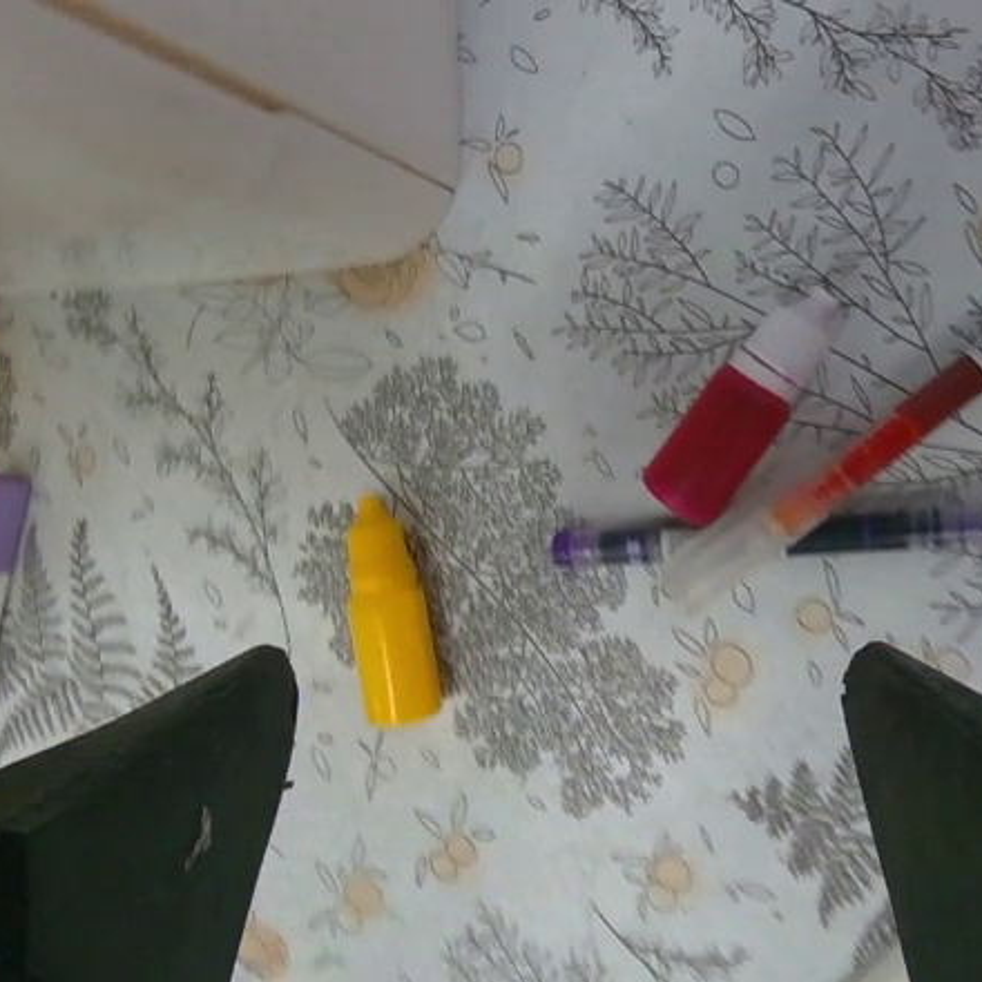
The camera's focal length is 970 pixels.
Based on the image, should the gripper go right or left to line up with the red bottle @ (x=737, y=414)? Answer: right
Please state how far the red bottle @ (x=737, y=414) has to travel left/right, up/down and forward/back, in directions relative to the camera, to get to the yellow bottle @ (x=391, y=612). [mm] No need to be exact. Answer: left 84 mm, then down 47 mm, then forward 33 mm
